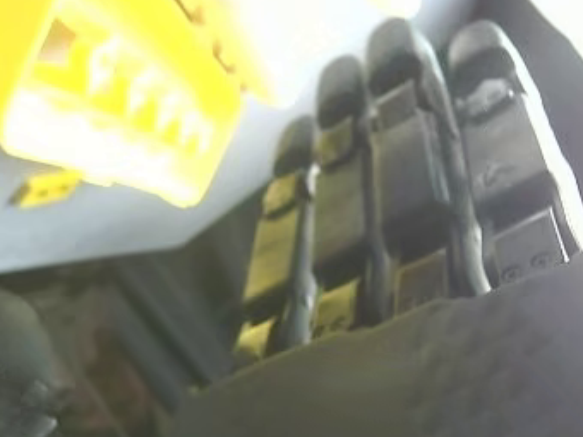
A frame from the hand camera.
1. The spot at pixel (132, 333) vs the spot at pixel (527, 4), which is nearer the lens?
The spot at pixel (527, 4).
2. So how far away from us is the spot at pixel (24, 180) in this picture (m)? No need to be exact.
0.38m.
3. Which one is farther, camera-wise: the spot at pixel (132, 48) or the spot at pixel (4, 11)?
The spot at pixel (132, 48).
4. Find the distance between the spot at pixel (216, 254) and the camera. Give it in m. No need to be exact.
0.86m.
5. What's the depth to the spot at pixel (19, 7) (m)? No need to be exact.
0.20m.
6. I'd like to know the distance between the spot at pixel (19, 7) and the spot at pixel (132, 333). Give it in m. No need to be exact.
0.89m.
